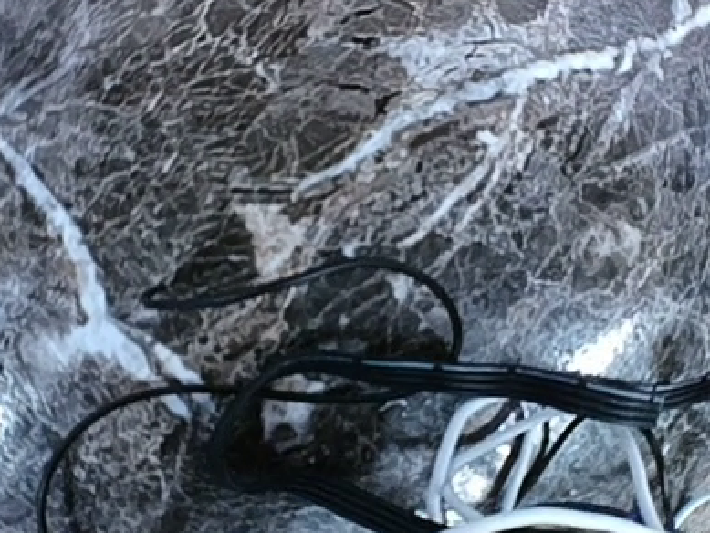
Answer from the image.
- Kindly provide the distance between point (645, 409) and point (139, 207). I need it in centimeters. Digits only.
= 10.8
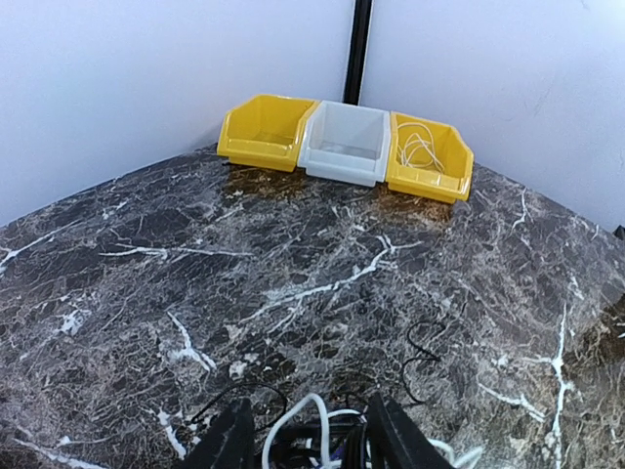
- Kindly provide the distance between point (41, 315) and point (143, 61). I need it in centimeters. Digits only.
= 38.7
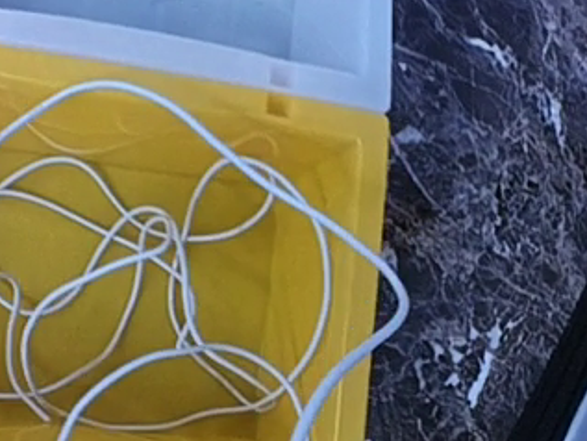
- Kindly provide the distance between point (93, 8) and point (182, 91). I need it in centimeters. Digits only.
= 10.1
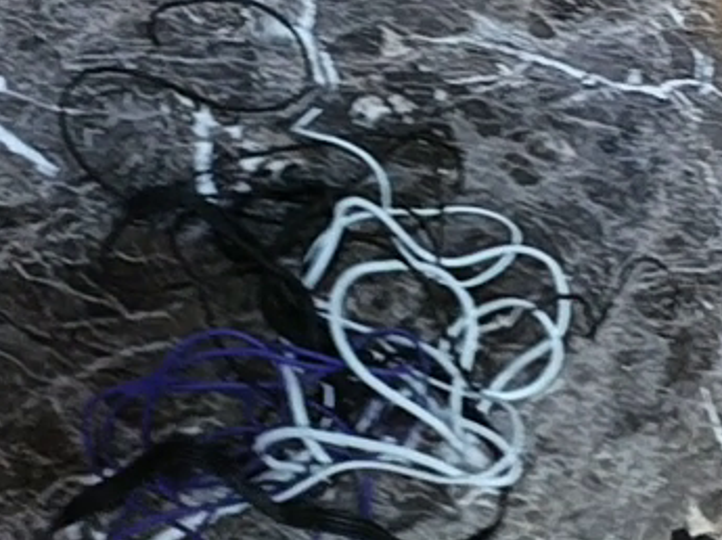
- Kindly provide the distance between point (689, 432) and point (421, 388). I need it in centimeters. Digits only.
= 13.3
